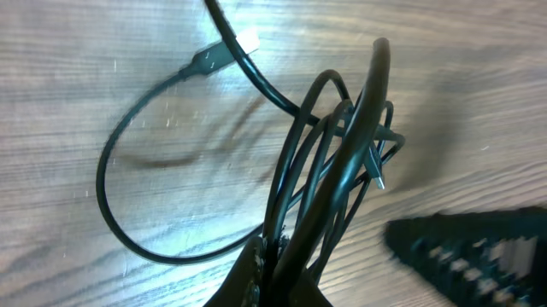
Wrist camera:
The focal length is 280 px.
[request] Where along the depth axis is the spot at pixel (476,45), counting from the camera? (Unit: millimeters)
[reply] 223 mm
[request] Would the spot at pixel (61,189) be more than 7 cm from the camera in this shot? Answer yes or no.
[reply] yes
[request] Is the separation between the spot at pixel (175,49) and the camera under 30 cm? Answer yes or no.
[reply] yes
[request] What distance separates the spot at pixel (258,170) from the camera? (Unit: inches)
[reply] 7.5 in
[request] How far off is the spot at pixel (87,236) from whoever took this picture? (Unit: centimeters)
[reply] 16.8 cm
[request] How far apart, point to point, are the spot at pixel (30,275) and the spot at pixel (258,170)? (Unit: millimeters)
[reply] 150 mm
